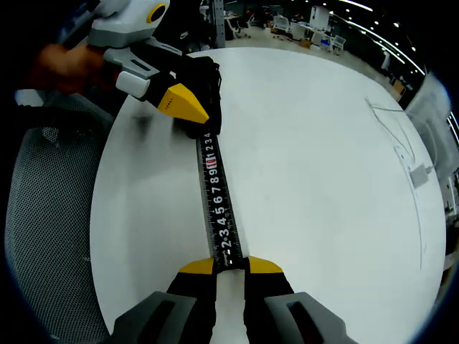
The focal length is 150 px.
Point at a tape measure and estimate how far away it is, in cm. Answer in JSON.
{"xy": [222, 229], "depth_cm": 11.2}
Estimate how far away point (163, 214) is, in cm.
13.5
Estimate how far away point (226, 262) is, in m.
0.103
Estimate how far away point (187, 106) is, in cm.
12.7
